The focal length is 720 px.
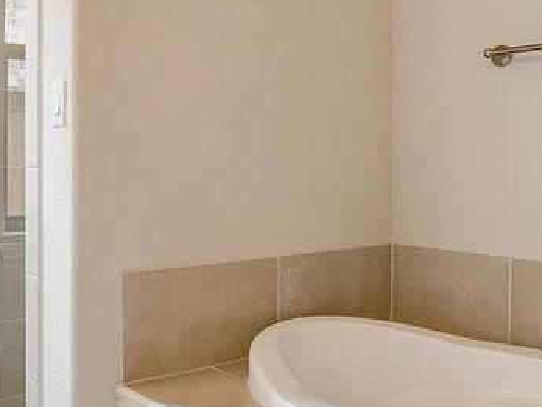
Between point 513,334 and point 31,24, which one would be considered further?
point 513,334

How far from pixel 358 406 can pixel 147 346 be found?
610 millimetres

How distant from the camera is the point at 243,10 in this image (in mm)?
1962

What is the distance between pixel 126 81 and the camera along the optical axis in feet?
5.67

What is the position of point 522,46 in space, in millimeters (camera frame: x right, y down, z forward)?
(673, -432, 2066)

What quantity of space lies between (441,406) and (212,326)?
63cm

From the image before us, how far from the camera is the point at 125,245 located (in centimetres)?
175

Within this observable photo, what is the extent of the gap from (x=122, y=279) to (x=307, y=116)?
0.77m

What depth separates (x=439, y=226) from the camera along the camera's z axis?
7.60 feet

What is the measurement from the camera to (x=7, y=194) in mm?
2267

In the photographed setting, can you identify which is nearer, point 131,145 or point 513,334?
point 131,145

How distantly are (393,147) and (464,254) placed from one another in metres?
0.42

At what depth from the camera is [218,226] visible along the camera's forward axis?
1943 millimetres

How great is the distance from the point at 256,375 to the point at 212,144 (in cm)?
61

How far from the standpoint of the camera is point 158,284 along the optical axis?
1818 millimetres

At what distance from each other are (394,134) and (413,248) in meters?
0.37

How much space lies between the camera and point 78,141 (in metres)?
1.65

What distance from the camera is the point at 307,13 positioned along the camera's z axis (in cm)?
213

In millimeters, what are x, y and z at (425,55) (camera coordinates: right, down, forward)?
(473, -465, 2325)

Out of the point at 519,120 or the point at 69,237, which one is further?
the point at 519,120

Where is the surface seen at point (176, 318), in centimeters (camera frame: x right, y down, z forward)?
(-25, 30, 186)
